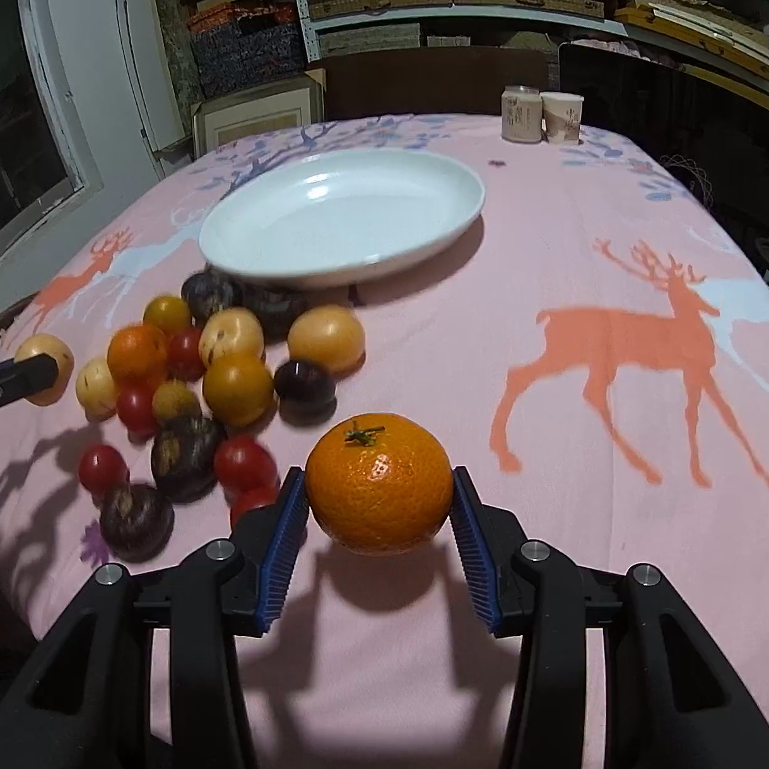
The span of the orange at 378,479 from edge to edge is 42 mm.
